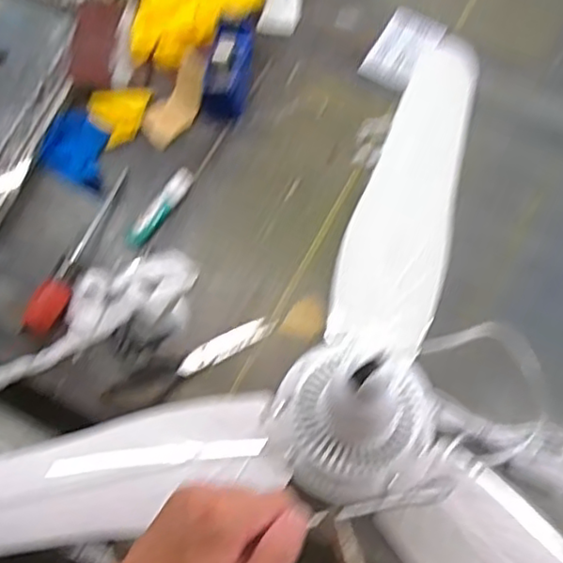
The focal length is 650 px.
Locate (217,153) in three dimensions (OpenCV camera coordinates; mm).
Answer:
(-80, -160, 832)

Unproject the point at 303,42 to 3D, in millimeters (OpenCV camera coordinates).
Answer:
(30, -319, 893)

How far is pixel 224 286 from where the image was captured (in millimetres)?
761

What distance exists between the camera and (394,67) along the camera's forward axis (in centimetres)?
87.7

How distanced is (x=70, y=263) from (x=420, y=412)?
0.433 m

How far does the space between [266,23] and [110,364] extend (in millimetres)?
513

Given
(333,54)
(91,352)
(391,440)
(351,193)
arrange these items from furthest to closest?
(333,54), (351,193), (91,352), (391,440)

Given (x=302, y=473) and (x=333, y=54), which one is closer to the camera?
(x=302, y=473)

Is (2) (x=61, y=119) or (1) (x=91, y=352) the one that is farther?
(2) (x=61, y=119)

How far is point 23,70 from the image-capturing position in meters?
0.856

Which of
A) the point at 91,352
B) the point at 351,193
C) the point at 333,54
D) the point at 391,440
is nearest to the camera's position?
the point at 391,440

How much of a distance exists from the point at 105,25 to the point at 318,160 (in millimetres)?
331

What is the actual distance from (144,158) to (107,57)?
147mm

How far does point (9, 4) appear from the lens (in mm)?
905

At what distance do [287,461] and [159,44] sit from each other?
568 mm

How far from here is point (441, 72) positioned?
0.825m

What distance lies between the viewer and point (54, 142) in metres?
0.830

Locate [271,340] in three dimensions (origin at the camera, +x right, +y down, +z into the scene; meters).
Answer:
(-0.012, 0.068, 0.738)

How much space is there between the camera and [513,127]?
2.657ft

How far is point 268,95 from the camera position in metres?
0.859

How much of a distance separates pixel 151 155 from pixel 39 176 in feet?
0.454

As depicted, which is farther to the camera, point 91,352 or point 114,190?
point 114,190

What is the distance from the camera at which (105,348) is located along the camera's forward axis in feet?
2.398
